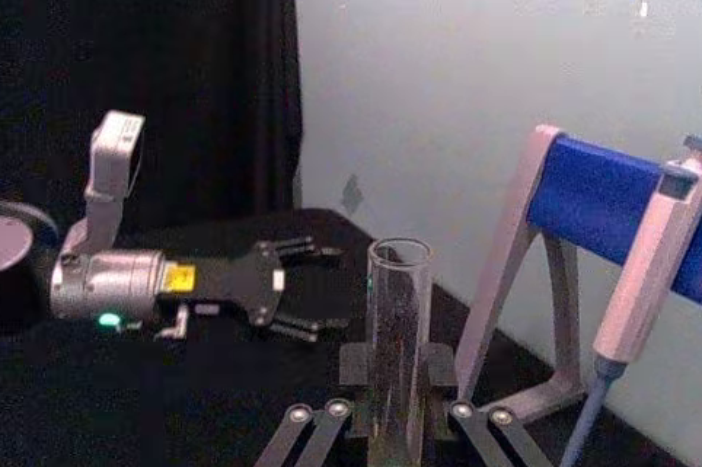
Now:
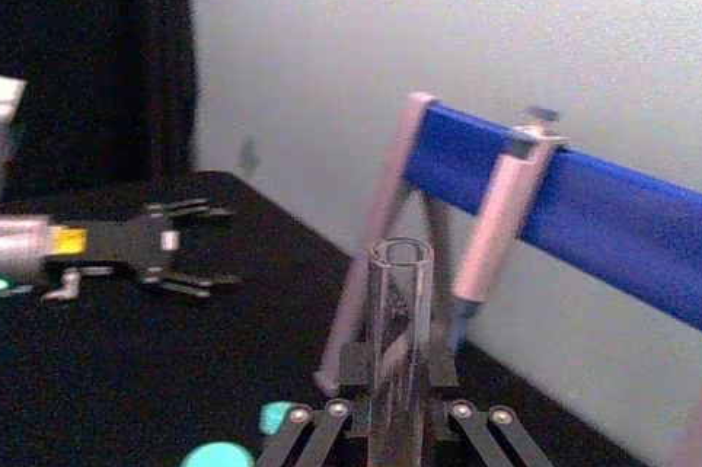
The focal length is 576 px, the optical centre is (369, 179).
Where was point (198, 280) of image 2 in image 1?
[307, 323]
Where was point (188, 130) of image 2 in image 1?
[292, 167]
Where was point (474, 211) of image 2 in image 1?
[615, 258]
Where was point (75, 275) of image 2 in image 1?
[186, 313]
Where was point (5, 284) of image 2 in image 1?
[119, 319]
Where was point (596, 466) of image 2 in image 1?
out of view
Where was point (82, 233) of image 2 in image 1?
[193, 270]
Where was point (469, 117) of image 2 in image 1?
[605, 151]
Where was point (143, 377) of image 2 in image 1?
[249, 424]
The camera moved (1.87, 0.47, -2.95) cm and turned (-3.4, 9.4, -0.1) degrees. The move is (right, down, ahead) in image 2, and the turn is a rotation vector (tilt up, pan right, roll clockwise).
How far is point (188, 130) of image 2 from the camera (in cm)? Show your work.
Match in image 1: (292, 167)
Lens distortion: small
With the camera's turn undone = (292, 167) rotated by (3.4, -9.4, 0.1) degrees = (192, 131)
Disparity in x = 192 − 188 = 4 px, too small to triangulate
Depth by eye ≈ 109.8 cm
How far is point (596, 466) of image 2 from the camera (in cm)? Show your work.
Match in image 1: out of view, so can't triangulate
Depth by eye ≈ 47.0 cm
